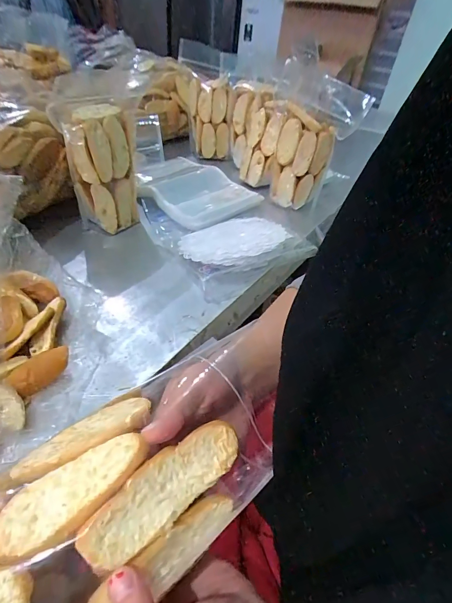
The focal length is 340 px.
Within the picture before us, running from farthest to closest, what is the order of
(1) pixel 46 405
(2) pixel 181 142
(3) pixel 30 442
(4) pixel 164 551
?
1. (2) pixel 181 142
2. (1) pixel 46 405
3. (3) pixel 30 442
4. (4) pixel 164 551

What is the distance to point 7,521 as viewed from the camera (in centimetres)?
17.7

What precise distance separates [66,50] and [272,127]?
0.845 metres

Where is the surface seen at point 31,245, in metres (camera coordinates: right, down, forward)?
(-0.265, -0.077, 0.463)

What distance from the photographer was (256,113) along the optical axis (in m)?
0.785

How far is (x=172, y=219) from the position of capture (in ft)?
2.275

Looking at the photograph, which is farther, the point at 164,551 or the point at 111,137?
the point at 111,137

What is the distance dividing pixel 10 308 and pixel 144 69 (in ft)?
2.852

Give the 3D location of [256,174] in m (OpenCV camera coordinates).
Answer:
(0.074, -0.313, 0.835)

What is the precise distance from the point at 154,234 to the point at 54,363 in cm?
34.7

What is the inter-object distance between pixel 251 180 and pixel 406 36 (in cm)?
116.4

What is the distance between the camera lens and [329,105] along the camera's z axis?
67.0 centimetres

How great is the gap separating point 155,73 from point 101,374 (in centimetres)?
96.0

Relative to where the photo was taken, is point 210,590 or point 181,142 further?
point 181,142

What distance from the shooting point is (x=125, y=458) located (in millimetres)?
197

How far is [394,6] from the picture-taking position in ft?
4.274

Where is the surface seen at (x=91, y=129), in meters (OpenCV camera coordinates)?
(-0.212, -0.269, 0.533)

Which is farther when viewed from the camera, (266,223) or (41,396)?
(266,223)

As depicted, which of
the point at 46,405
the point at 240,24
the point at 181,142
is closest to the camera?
the point at 46,405

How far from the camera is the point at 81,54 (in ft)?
3.360

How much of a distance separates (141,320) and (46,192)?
0.301 meters

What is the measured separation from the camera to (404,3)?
1.318 metres

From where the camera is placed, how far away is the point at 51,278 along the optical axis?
1.559 ft
